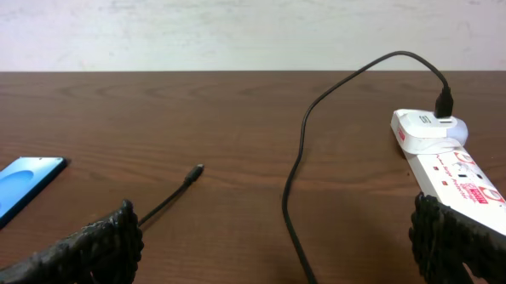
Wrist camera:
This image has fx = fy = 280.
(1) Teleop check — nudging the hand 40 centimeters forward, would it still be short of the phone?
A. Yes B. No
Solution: B
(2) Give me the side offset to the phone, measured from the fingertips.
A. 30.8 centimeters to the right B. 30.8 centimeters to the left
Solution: B
